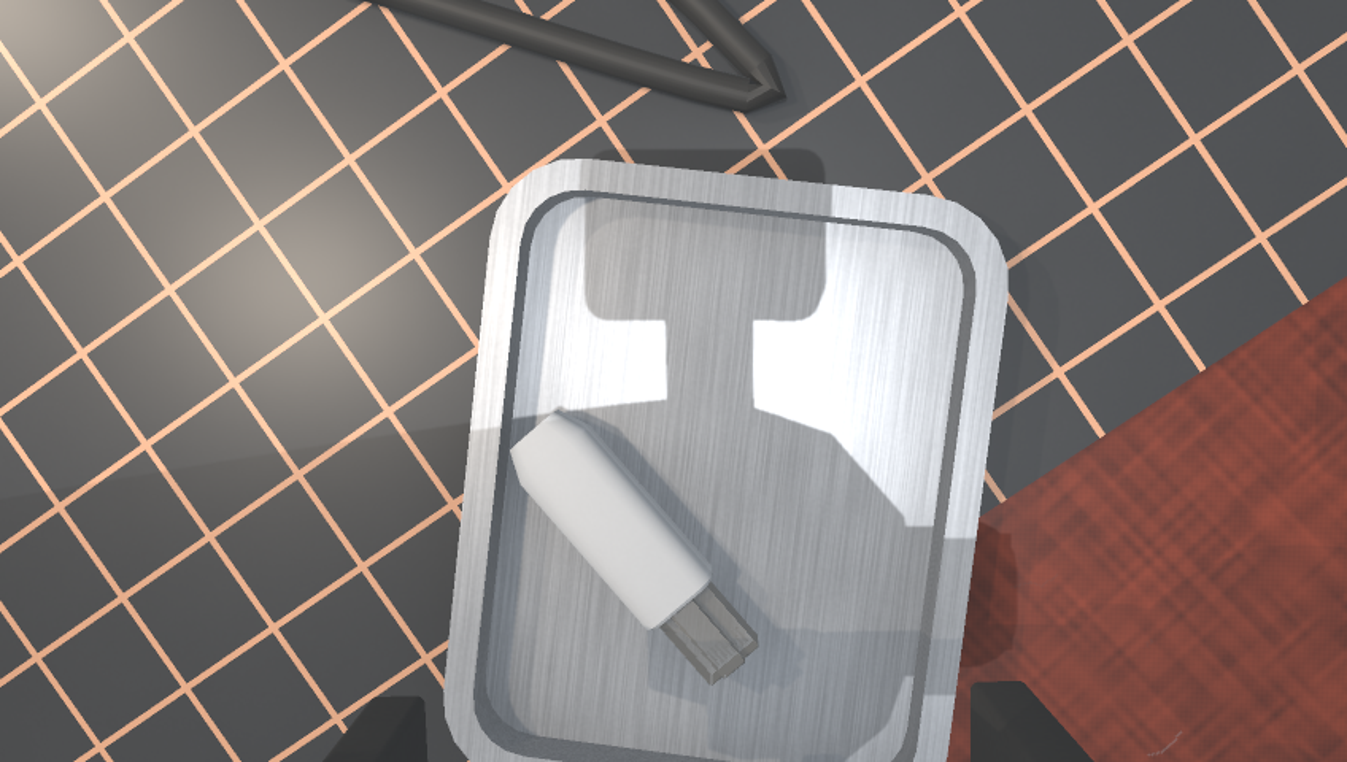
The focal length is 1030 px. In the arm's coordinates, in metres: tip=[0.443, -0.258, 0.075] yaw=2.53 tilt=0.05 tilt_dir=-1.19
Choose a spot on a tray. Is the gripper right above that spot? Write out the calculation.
Tray: at (758, 445)
Going straight down, the gripper lands at: (705, 626)
Offset right in the image ≈ 0.011 m
Offset up in the image ≈ 0.032 m
Image right, in the arm's axes = (cos(yaw), sin(yaw)) = (cos(2.53), sin(2.53)) = (-0.819, 0.574)
Image up, in the arm's axes = (-sin(yaw), cos(yaw)) = (-0.574, -0.819)
Move = offset right * image right + offset up * image up = 0.011 * (-0.819, 0.574) + 0.032 * (-0.574, -0.819) = (-0.027, -0.020) m
New position = tip + move = (0.443, -0.258) + (-0.027, -0.020) = (0.416, -0.278) m
Distance to move = sqrt((-0.027)^2 + (-0.020)^2) = 0.034 m
Lined up (within 0.02 m)? 0.034 >= 0.02, so no
